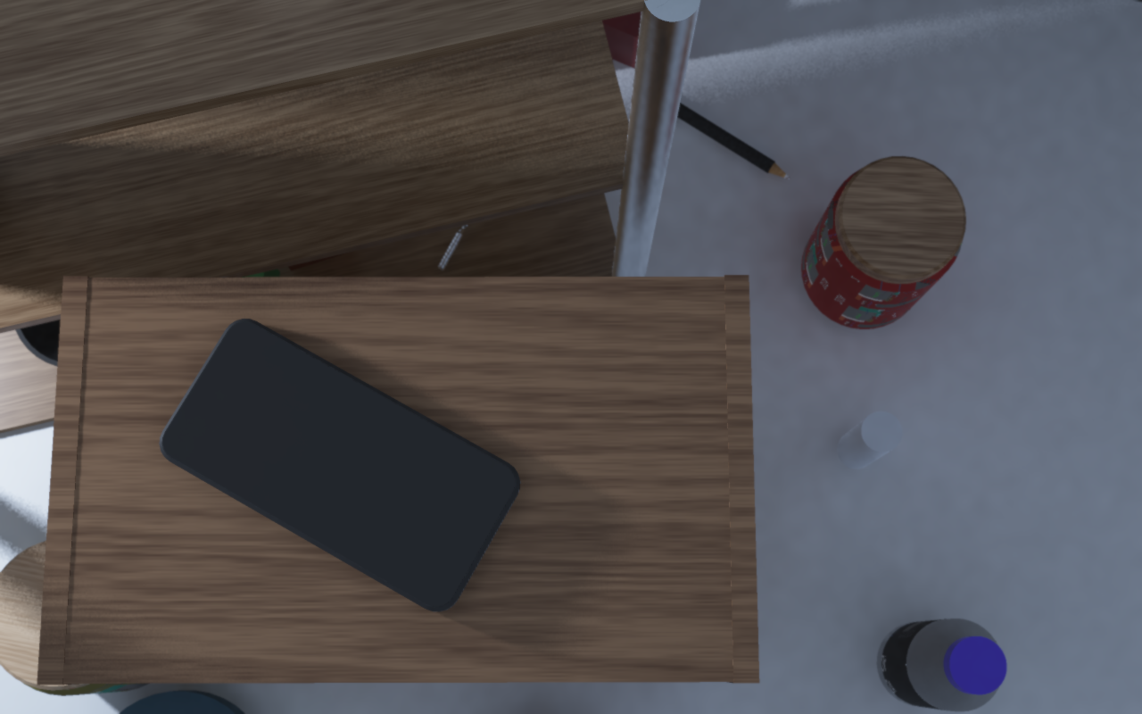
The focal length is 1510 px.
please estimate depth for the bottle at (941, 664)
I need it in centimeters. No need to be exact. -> 80 cm
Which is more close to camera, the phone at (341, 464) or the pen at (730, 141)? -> The phone
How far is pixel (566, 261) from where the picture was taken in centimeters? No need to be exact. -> 96 cm
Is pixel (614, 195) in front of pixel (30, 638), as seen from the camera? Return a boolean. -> False
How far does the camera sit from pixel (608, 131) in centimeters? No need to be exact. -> 76 cm
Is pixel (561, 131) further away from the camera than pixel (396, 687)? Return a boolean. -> False
